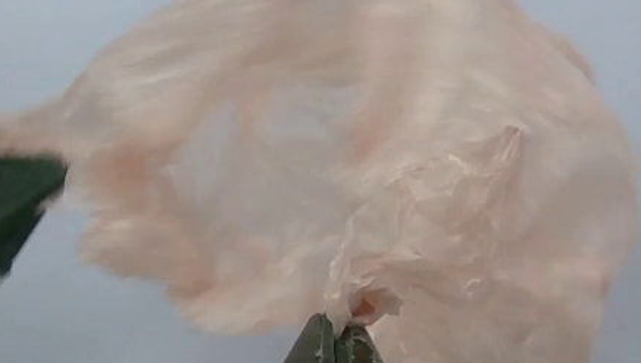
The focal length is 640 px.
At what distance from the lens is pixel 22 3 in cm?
70.3

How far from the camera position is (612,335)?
0.79 metres

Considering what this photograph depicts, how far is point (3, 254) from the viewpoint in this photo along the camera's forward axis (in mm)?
334

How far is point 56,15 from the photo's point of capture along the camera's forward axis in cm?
72.3

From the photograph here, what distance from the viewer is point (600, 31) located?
27.05 inches

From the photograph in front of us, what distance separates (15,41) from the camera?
0.70 metres

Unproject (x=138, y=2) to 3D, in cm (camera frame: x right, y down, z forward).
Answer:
(-21.1, -20.7, 77.1)

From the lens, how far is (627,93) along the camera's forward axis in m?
0.68

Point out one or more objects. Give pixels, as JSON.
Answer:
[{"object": "bag", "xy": [359, 171]}]

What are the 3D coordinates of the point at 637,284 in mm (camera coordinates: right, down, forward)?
(380, 123, 740)

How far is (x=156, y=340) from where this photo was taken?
833mm
